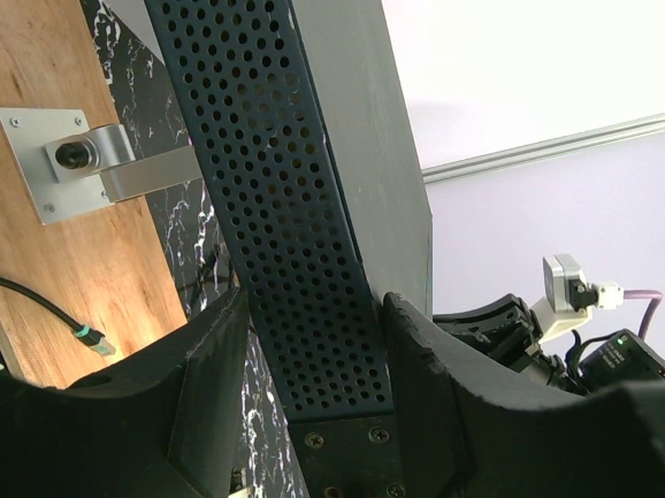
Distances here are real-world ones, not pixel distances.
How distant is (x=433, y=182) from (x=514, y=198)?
186mm

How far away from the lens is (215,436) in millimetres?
89

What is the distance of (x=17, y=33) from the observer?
0.39 metres

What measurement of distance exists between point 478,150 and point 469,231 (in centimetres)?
18.4

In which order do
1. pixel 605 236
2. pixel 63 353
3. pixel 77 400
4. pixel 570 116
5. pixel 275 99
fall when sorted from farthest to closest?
pixel 605 236 > pixel 570 116 > pixel 63 353 > pixel 275 99 > pixel 77 400

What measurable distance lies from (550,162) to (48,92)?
38.28 inches

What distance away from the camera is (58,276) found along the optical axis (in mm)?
381

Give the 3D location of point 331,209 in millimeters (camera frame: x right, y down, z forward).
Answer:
(0, -12, 134)

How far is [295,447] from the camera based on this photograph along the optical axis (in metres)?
0.16

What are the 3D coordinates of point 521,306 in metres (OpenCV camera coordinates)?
(0.175, 0.053, 0.416)

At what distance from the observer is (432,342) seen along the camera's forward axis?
9.8 cm

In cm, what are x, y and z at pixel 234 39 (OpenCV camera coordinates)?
(-2.7, -5.8, 12.3)

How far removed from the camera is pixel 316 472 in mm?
165

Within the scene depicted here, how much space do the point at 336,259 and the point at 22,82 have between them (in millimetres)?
398

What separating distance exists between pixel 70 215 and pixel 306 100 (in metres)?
0.36

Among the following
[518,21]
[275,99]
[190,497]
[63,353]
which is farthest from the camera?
[518,21]

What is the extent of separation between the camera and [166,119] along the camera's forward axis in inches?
24.51

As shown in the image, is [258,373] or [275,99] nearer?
[275,99]

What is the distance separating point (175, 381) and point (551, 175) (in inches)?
43.00

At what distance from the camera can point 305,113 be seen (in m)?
0.13

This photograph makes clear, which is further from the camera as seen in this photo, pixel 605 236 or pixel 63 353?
pixel 605 236

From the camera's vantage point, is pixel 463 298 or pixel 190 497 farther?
pixel 463 298

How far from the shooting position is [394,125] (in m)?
0.32
